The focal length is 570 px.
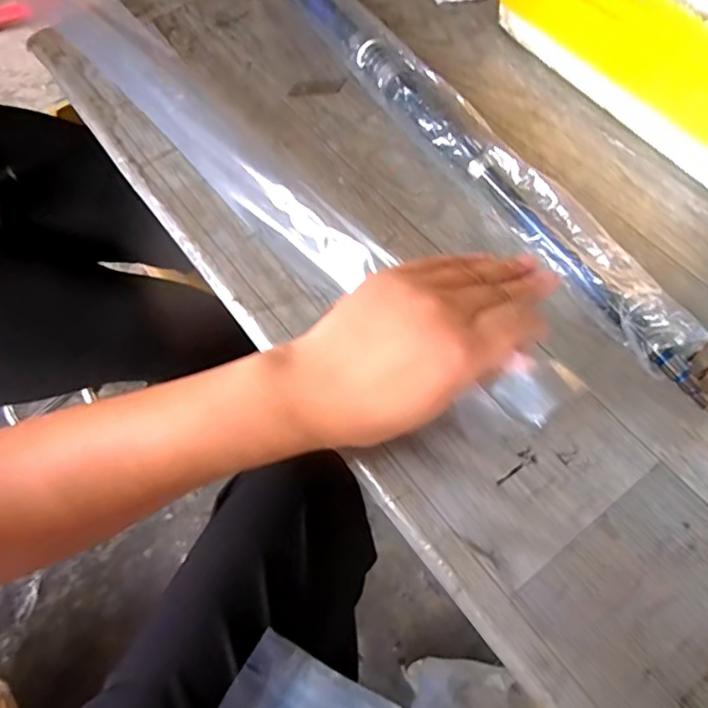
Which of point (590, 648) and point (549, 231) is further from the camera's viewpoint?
point (549, 231)

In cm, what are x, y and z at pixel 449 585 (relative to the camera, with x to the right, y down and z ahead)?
(4.8, 11.8, 29.0)

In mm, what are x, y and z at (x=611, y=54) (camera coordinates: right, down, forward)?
(193, -224, 423)

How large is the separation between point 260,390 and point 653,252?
0.937 ft

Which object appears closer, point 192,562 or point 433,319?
point 433,319

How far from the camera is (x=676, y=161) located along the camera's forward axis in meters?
0.420

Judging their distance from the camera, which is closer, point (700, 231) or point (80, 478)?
point (80, 478)

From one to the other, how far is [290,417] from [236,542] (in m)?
0.299

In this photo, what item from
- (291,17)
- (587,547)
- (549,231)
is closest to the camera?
(587,547)

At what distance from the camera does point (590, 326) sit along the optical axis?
35.6 cm

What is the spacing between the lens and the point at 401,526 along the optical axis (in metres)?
0.305

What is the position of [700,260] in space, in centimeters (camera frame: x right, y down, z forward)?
(23.4, -6.3, 37.8)

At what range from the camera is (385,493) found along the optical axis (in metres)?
0.312

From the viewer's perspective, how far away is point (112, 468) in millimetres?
271

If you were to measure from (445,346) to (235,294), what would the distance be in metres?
0.175

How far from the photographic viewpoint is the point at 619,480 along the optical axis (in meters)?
0.310

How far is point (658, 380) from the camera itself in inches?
13.34

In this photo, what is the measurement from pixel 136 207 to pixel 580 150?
529mm

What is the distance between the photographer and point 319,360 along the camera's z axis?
0.272m

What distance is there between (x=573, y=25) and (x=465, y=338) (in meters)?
0.325

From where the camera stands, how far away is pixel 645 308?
0.317 metres

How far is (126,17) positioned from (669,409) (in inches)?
21.29

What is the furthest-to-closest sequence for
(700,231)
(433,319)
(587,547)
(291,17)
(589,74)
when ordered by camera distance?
1. (291,17)
2. (589,74)
3. (700,231)
4. (587,547)
5. (433,319)
